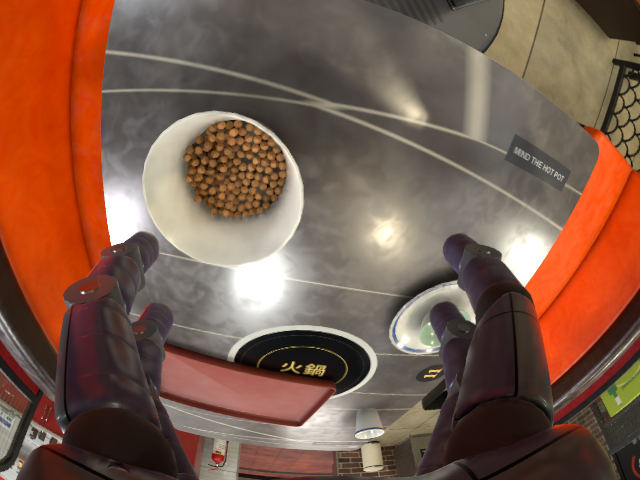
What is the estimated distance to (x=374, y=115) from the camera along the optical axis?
0.823ft

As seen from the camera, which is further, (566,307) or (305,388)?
(566,307)

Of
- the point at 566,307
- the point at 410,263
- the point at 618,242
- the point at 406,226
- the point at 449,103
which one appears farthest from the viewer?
the point at 566,307

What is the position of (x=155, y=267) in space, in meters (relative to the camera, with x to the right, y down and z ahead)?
(-0.223, 0.037, 0.341)

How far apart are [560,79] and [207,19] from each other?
1.418 metres

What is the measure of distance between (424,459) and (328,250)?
0.272 m

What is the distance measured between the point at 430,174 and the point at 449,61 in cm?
12.2

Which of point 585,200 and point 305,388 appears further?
point 585,200

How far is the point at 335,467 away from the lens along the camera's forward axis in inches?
108.22

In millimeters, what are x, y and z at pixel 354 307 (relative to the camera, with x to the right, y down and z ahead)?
(48, 95, 390)

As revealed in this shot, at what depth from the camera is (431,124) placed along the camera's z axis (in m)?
0.255

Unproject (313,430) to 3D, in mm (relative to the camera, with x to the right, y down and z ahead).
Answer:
(-18, 531, 673)

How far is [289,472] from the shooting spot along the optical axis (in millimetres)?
3972

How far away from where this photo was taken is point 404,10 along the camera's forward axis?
0.537m

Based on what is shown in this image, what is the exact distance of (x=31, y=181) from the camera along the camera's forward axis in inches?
15.47

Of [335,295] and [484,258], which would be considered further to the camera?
[335,295]

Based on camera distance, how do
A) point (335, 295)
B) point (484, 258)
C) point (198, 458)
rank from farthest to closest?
point (198, 458)
point (335, 295)
point (484, 258)

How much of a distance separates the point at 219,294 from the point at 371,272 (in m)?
0.206

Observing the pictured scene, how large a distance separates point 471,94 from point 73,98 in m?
0.787

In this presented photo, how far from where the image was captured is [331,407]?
580 mm

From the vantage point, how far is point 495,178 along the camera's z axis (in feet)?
0.943

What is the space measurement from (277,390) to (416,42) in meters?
0.603

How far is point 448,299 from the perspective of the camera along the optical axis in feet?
1.274
